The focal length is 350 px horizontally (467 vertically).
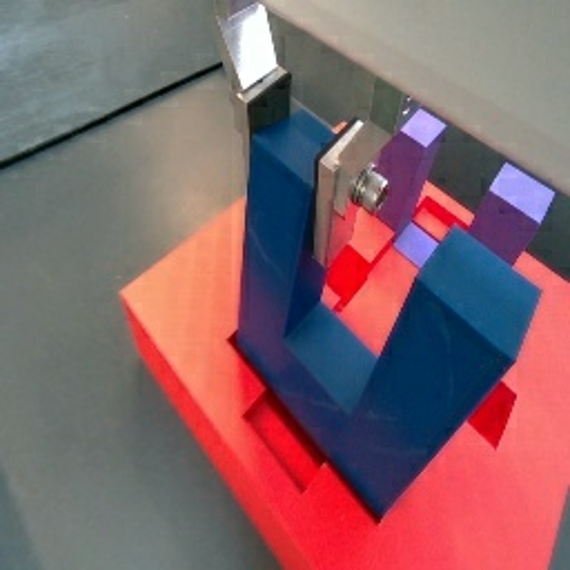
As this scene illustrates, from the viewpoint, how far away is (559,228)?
0.303 meters

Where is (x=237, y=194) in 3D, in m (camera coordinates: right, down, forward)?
(-0.041, -0.066, 0.341)

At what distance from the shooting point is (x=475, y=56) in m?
0.063

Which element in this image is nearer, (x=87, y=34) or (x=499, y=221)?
(x=499, y=221)

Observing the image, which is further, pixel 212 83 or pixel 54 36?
pixel 212 83

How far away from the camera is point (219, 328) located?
0.659ft

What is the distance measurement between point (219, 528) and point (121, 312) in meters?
0.140

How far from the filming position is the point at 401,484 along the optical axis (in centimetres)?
13.7

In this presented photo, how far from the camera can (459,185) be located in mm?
346

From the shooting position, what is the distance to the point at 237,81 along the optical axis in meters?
0.125

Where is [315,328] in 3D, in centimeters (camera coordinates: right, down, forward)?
(1.7, 1.6, 16.7)

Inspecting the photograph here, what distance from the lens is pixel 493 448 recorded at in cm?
17.9

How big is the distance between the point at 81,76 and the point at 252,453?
35.9 cm

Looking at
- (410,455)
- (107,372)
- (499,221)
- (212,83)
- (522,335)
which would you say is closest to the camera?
(522,335)

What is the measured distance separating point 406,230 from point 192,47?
330mm

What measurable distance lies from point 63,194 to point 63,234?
41 millimetres

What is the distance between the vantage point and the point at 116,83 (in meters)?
0.384

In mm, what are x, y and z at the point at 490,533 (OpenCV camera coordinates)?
(98, 86, 159)

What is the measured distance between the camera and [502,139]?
0.215 feet

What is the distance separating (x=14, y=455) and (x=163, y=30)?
37.5 cm

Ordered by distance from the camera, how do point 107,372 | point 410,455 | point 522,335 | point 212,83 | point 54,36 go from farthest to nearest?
point 212,83, point 54,36, point 107,372, point 410,455, point 522,335

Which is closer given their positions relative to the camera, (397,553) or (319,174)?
(319,174)

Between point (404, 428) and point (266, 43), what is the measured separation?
0.384 ft
